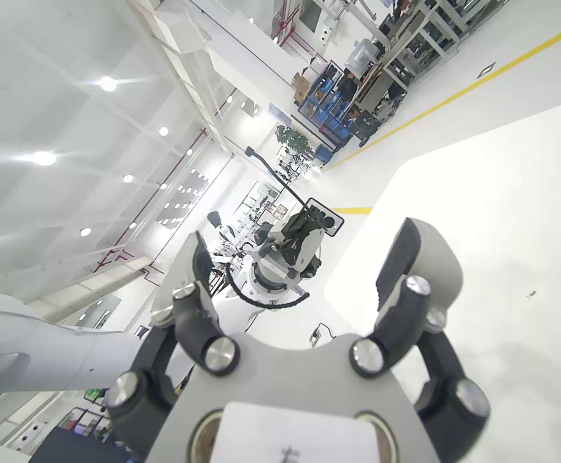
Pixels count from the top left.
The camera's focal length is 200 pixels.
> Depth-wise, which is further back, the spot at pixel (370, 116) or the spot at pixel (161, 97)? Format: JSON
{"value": "spot at pixel (161, 97)"}
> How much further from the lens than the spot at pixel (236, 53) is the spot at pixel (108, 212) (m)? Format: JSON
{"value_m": 1.73}
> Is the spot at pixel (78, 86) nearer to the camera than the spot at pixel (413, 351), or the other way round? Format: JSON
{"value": "spot at pixel (413, 351)"}
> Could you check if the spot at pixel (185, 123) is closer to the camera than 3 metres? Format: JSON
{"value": false}
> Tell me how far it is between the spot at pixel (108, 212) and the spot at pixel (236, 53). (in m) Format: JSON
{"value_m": 5.63}
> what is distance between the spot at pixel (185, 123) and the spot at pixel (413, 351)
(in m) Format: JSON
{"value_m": 7.69}
